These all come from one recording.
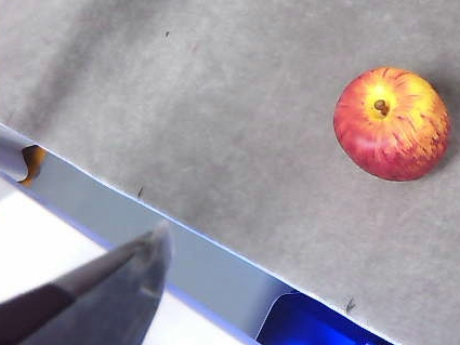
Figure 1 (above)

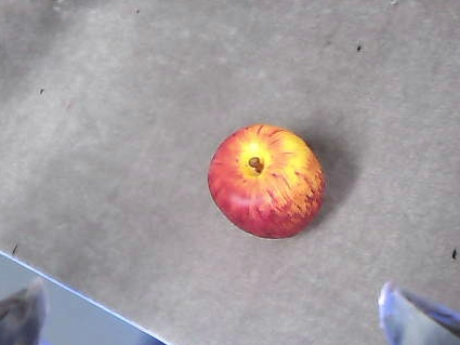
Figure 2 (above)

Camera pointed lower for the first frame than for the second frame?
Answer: Yes.
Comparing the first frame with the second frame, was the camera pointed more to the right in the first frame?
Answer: No.
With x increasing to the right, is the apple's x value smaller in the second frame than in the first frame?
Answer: Yes.
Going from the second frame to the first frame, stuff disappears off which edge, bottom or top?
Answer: Top.
